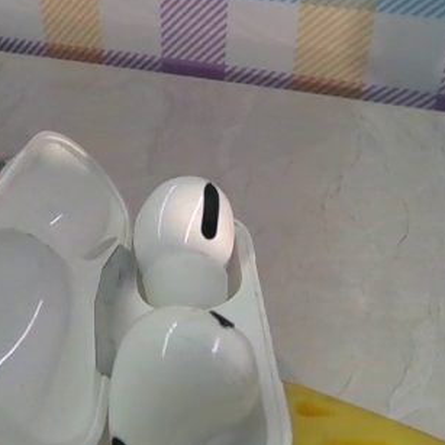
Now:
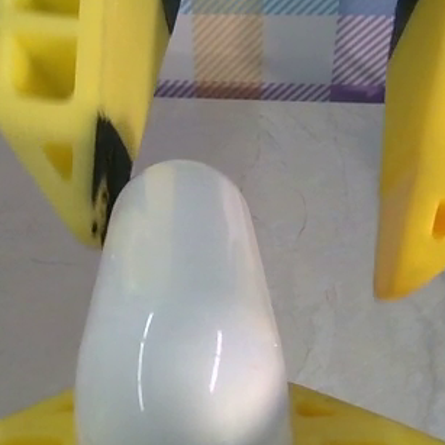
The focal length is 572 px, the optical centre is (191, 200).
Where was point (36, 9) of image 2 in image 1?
moved
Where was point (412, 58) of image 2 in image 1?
moved
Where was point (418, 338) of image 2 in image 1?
out of view
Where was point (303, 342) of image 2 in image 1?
[401, 357]
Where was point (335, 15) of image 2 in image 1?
out of view
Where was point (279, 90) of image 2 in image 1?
[380, 93]
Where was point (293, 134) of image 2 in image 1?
[396, 138]
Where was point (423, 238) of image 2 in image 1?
moved
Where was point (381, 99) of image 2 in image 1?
out of view
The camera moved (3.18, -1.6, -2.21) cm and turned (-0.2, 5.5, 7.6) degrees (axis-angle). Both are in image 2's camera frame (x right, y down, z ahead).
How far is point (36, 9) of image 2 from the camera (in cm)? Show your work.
Same point in image 1: it moved, so can't triangulate
Depth by eye ≈ 9.3 cm
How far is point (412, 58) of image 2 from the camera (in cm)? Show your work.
Same point in image 1: it moved, so can't triangulate
Depth by eye ≈ 9.3 cm
